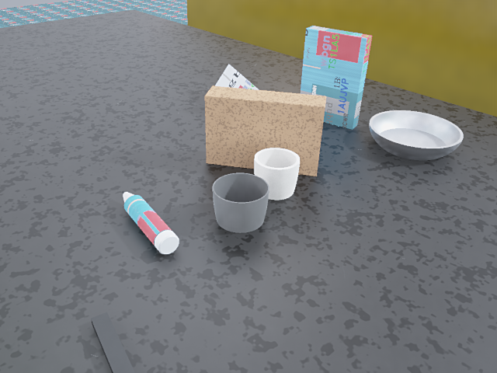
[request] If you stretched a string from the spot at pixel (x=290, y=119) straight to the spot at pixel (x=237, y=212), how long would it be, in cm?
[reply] 12
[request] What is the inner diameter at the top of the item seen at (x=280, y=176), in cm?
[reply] 4
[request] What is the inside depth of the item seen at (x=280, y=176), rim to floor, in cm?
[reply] 3
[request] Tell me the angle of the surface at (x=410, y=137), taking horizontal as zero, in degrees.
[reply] 0
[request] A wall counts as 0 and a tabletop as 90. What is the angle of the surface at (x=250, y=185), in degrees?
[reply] 3
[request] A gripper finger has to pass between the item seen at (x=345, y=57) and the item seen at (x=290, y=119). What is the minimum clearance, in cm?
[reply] 10
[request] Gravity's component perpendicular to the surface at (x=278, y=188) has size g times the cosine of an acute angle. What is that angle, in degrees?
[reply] 84
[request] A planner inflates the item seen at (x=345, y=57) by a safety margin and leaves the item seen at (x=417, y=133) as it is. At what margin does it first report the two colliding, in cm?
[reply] 2
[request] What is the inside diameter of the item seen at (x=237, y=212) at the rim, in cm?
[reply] 5
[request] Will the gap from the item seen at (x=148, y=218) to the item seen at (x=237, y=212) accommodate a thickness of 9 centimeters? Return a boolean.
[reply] false
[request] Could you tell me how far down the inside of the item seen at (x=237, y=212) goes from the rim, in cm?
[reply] 3
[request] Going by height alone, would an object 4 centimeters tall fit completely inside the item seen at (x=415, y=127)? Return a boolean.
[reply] false
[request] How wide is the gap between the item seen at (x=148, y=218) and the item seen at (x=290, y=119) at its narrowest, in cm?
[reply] 10
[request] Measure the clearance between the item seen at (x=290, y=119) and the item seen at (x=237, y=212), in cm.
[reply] 6
